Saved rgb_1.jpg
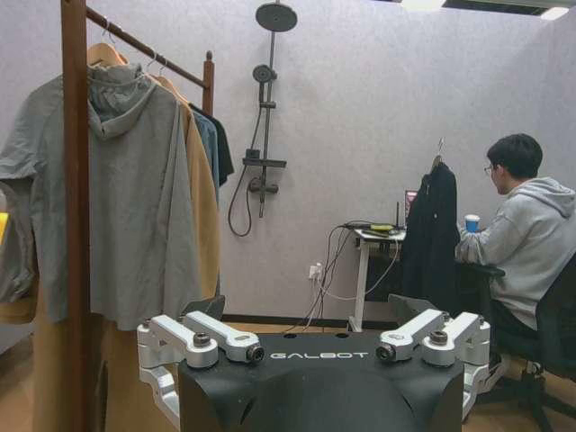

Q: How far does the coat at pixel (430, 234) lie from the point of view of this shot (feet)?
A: 4.8
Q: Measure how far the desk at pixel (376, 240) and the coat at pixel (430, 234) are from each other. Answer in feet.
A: 1.5
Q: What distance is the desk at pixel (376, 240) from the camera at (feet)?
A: 6.3
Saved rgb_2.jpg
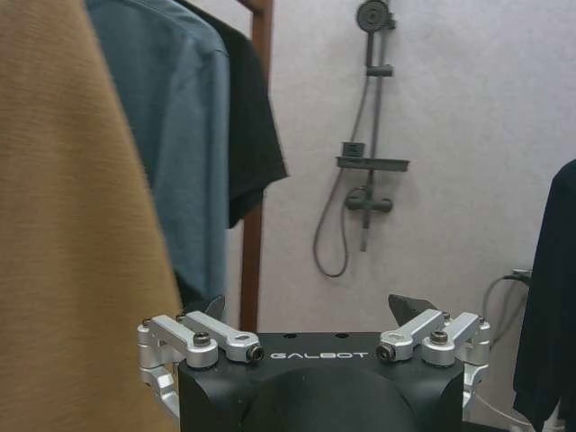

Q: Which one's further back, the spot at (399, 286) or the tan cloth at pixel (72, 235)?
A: spot at (399, 286)
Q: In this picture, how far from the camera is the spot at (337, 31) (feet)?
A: 4.9
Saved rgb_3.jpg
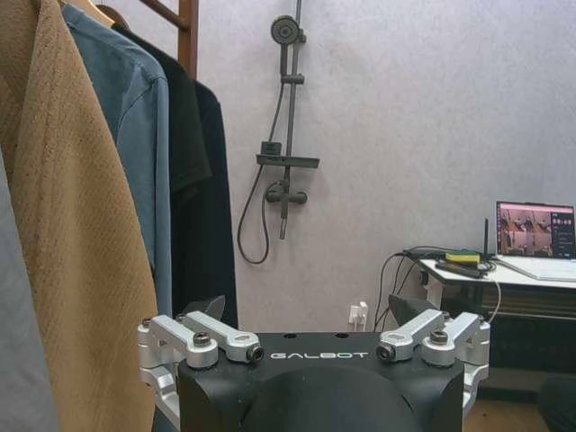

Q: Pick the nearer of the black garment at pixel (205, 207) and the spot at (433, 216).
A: black garment at pixel (205, 207)
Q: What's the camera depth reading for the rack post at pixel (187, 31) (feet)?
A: 2.9
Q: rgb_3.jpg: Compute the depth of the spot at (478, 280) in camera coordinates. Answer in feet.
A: 3.9
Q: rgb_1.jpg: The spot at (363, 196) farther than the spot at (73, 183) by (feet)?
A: 5.1
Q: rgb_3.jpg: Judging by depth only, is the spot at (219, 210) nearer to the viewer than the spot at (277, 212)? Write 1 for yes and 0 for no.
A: 1
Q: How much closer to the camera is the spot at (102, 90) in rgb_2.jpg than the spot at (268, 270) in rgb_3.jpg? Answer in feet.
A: 5.0
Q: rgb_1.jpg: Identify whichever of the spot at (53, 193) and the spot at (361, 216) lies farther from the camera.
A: spot at (361, 216)
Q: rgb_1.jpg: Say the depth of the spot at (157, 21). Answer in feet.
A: 7.3
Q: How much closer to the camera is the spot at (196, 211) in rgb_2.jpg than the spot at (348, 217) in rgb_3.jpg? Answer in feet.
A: 4.3
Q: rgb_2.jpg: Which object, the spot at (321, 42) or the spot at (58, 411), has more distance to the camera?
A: spot at (321, 42)
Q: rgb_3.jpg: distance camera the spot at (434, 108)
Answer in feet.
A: 5.4
